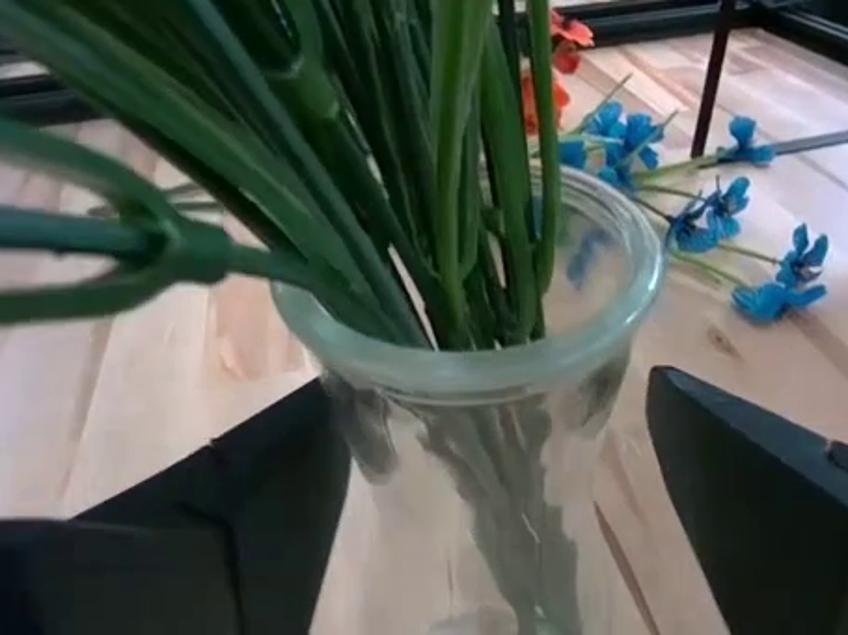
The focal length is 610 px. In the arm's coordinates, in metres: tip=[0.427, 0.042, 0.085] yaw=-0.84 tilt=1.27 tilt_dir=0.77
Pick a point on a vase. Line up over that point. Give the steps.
Vase: at (496, 488)
Going straight down, the gripper lands at: (517, 397)
Offset right in the image ≈ -0.005 m
Offset up in the image ≈ -0.004 m
Image right, in the arm's axes = (cos(yaw), sin(yaw)) = (cos(-0.84), sin(-0.84)) = (0.667, -0.745)
Image up, in the arm's axes = (-sin(yaw), cos(yaw)) = (0.745, 0.667)
Move = offset right × image right + offset up × image up = -0.005 × (0.667, -0.745) + (-0.004) × (0.745, 0.667) = (-0.006, 0.001) m
New position = tip + move = (0.427, 0.042) + (-0.006, 0.001) = (0.421, 0.043) m
Distance to move = √((-0.006)² + 0.001²) = 0.006 m
Lined up before moving (within 0.02 m)? 0.006 < 0.02, so yes
